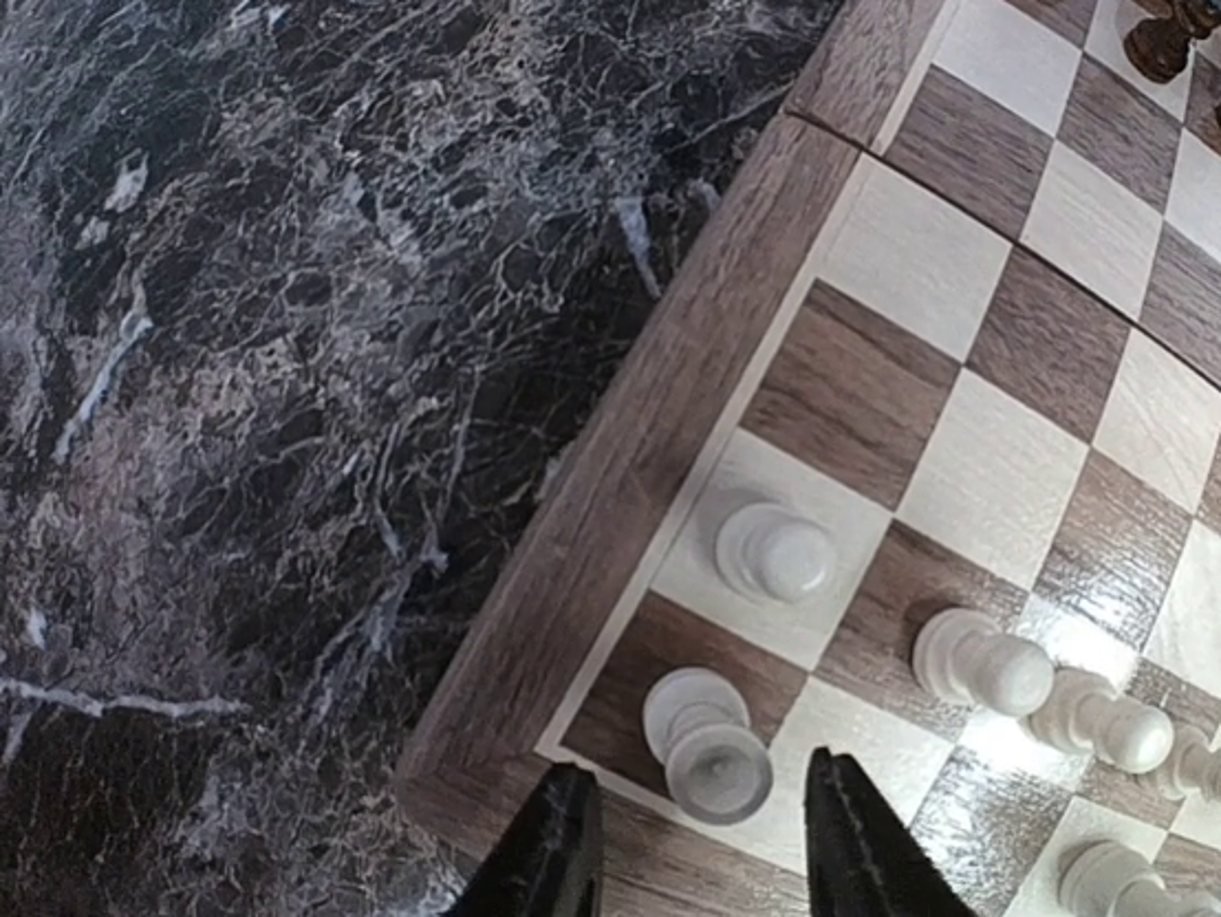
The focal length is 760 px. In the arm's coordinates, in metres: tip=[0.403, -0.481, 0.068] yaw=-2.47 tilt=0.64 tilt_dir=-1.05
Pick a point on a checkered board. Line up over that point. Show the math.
Checkered board: pixel (1081, 393)
Spot straight below the gripper: (704, 791)
Error right in the picture ≈ 0.075 m
Error up in the picture ≈ 0.059 m
Picture right, in the arm's axes = (cos(yaw), sin(yaw)) = (cos(-2.47), sin(-2.47)) = (-0.783, -0.622)
Picture up, in the arm's axes = (-sin(yaw), cos(yaw)) = (0.622, -0.783)
Move = error right · picture right + error up · picture up = 0.075 · (-0.783, -0.622) + 0.059 · (0.622, -0.783) = (-0.022, -0.093) m
New position = tip + move = (0.403, -0.481) + (-0.022, -0.093) = (0.381, -0.574) m
Length of the move = √((-0.022)² + (-0.093)²) = 0.096 m
Already lined up (within 0.02 m)? 0.096 ≥ 0.02, so no
